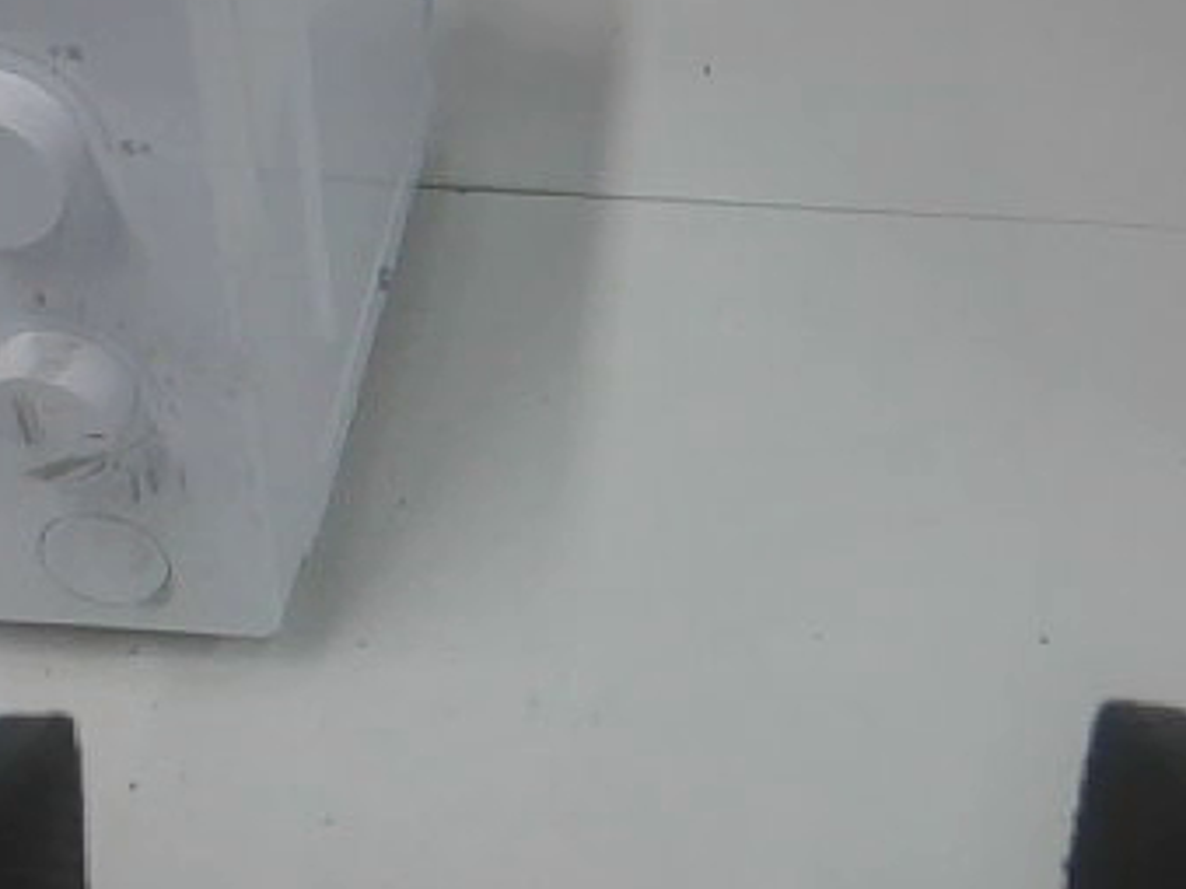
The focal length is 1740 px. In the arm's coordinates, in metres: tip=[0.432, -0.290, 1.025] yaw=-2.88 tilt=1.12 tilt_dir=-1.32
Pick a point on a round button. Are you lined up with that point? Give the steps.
Round button: at (99, 554)
Where the gripper would land if lowered straight down: below the image
Gap right in the image ≈ -0.117 m
Gap up in the image ≈ 0.237 m
Image right, in the arm's axes = (cos(yaw), sin(yaw)) = (cos(-2.88), sin(-2.88)) = (-0.966, -0.259)
Image up, in the arm's axes = (-sin(yaw), cos(yaw)) = (0.259, -0.966)
Move = gap right * image right + gap up * image up = -0.117 * (-0.966, -0.259) + 0.237 * (0.259, -0.966) = (0.174, -0.199) m
New position = tip + move = (0.432, -0.290) + (0.174, -0.199) = (0.606, -0.489) m
Distance to move = sqrt(0.174^2 + (-0.199)^2) = 0.264 m
Lined up (within 0.02 m)? 0.264 >= 0.02, so no
